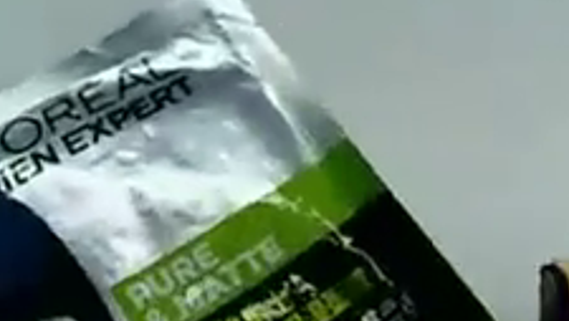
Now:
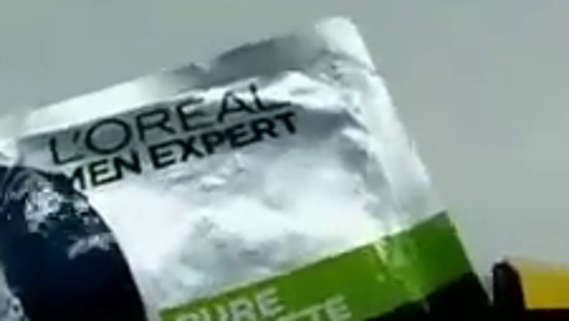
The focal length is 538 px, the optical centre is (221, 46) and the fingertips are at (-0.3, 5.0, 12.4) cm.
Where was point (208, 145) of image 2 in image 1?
[115, 123]
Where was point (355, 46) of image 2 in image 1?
[235, 6]
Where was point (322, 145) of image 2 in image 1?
[219, 100]
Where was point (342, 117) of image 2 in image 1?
[234, 72]
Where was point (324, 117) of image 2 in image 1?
[217, 75]
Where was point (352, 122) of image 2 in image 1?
[244, 75]
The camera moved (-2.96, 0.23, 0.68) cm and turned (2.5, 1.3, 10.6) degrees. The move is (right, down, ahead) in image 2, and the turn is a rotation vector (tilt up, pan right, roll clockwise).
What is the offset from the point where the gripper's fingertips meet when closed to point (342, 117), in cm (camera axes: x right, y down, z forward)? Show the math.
Match in image 1: (234, 72)
Lens distortion: small
Without the rotation = (234, 72) rotated by (-2.5, -1.3, -10.6) degrees = (229, 94)
Shift in x = 229 − 342 = -113 px
Pixels from centre = 229 − 221 = 8 px
Depth = (focal length × move right − pixels from centre × move ahead) / shift = (538 × (-2.96) − 8 × 0.68) / (-113) = (-1592.48 − 5.44) / (-113) = -1597.92 / (-113) = 14.1 cm
Right of the camera = (x − centre x) × depth / focal length = (342 − 221) × 14.1 / 538 = 3.2 cm
Down from the camera = (y − centre y) × depth / focal length = (117 − 46) × 14.1 / 538 = 1.9 cm
From the fingertips = (right, down, depth) − fingertips = (3.2, 1.9, 14.1) − (-0.3, 5.0, 12.4) = (3.5, -3.1, 1.7) cm
Between the fingers? no
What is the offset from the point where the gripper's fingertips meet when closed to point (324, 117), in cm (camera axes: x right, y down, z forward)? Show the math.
Match in image 1: (217, 75)
Lens distortion: small
Without the rotation = (217, 75) rotated by (-2.5, -1.3, -10.6) degrees = (212, 100)
Shift in x = 212 − 324 = -112 px
Pixels from centre = 212 − 221 = -9 px
Depth = (focal length × move right − pixels from centre × move ahead) / shift = (538 × (-2.96) − (-9) × 0.68) / (-112) = (-1592.48 − (-6.12)) / (-112) = -1586.36 / (-112) = 14.2 cm
Right of the camera = (x − centre x) × depth / focal length = (324 − 221) × 14.2 / 538 = 2.7 cm
Down from the camera = (y − centre y) × depth / focal length = (117 − 46) × 14.2 / 538 = 1.9 cm
From the fingertips = (right, down, depth) − fingertips = (2.7, 1.9, 14.2) − (-0.3, 5.0, 12.4) = (3.0, -3.1, 1.8) cm
Between the fingers? no
